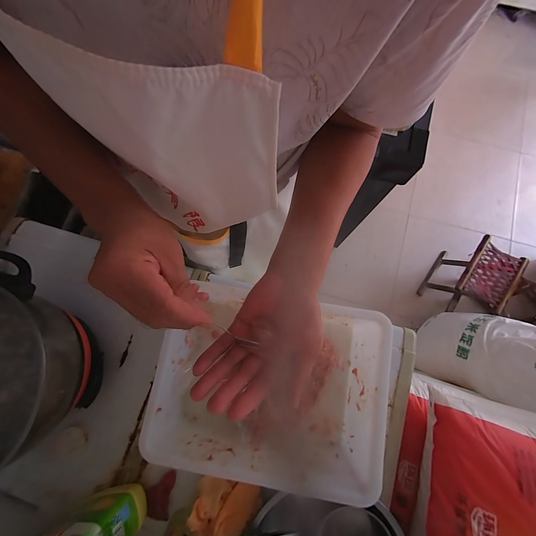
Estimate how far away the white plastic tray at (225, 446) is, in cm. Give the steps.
Endpoints: (156, 365), (386, 413)
True size ~ 43.1 cm
Size in pixels = sqrt((386 - 156)**2 + (413 - 365)**2) = 235 px
Focal length ~ 250 px
Distance from the camera = focal length * true size / size in pixels = 250 * 43.1 / 235 = 45.9 cm
